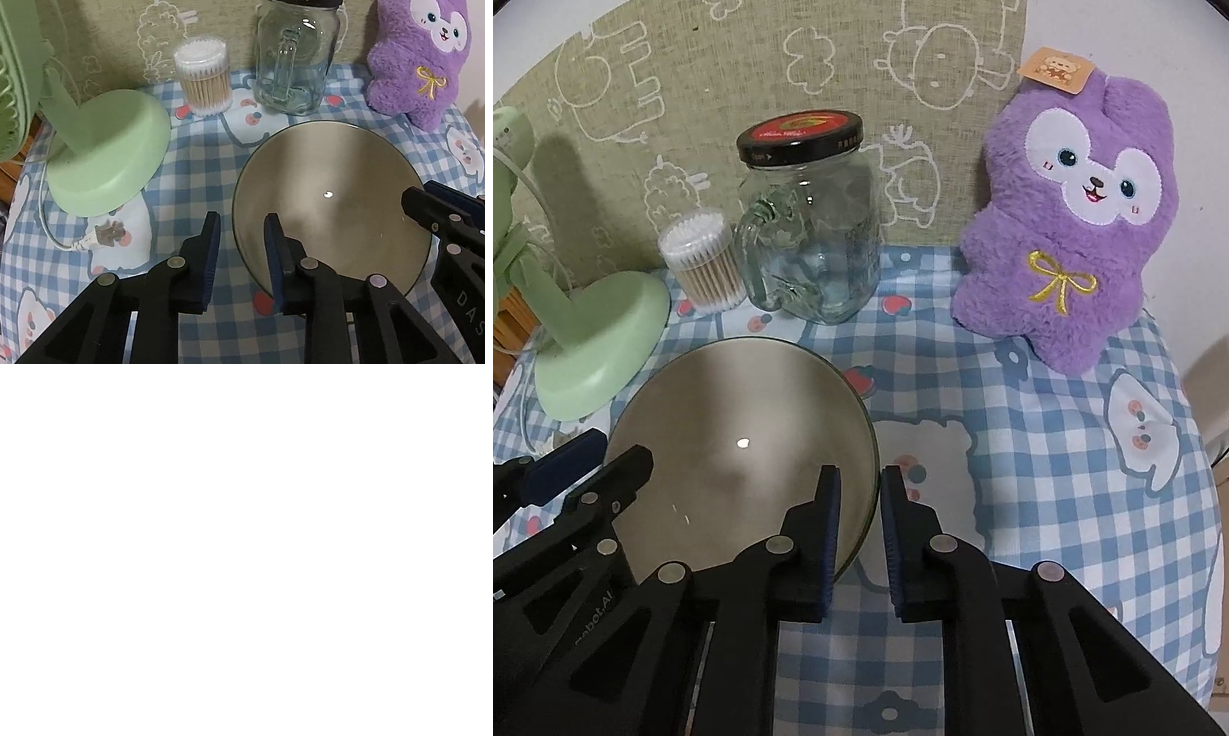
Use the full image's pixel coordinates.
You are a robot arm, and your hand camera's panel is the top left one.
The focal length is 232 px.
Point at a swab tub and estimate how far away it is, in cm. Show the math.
Position in the image: (204, 77)
Edge pixels: (178, 81), (229, 73)
Apparent span = √((229 - 178)² + (81 - 73)²) = 52 px
Real span ≈ 5.1 cm
Depth = focal length · real span / apparent span = 232 · 5.1 / 52 = 22.8 cm
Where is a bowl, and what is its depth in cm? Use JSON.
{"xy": [330, 196], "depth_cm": 15.6}
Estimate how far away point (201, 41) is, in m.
0.217
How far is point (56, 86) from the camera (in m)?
0.144
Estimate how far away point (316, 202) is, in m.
0.157
